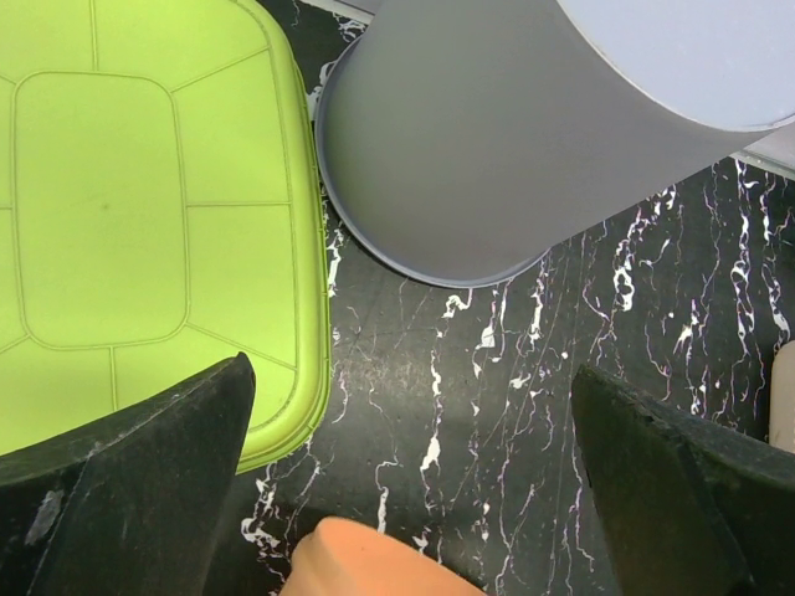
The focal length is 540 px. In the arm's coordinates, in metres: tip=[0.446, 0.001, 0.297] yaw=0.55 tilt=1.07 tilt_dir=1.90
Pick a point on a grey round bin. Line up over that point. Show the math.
Grey round bin: at (519, 112)
Where the gripper would land: (298, 379)
Gap right in the image ≈ 0.073 m
Gap up in the image ≈ 0.119 m
Image right, in the arm's axes = (cos(yaw), sin(yaw)) = (cos(0.55), sin(0.55)) = (0.853, 0.523)
Image up, in the arm's axes = (-sin(yaw), cos(yaw)) = (-0.523, 0.853)
Move = gap right * image right + gap up * image up = 0.073 * (0.853, 0.523) + 0.119 * (-0.523, 0.853) = (0.000, 0.140) m
Goal = tip + move = (0.446, 0.001) + (0.000, 0.140) = (0.446, 0.141) m
Length of the move = sqrt(0.000^2 + 0.140^2) = 0.140 m
Already lined up (within 0.02 m)? 0.140 >= 0.02, so no
